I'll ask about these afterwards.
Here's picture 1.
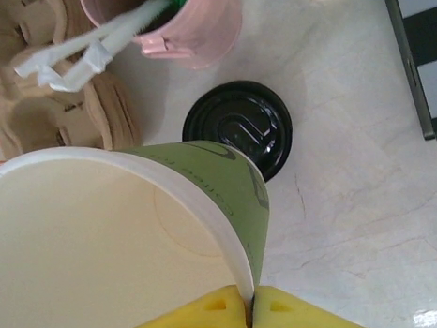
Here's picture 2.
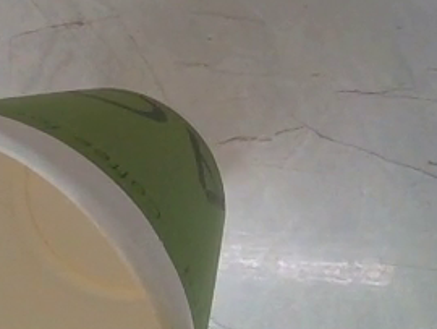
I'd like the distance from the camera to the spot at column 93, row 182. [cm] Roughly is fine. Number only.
8
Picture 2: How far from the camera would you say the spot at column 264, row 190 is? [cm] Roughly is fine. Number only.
22
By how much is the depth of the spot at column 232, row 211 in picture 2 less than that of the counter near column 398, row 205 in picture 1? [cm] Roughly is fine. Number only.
9
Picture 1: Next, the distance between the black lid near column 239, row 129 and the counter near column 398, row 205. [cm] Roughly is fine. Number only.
16
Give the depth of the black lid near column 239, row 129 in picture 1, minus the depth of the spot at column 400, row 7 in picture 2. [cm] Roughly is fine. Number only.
12
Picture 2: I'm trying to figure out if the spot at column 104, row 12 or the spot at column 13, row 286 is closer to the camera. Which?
spot at column 13, row 286
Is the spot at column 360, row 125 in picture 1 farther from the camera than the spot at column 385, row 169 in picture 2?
yes
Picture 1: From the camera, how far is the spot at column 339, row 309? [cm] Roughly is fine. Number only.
34
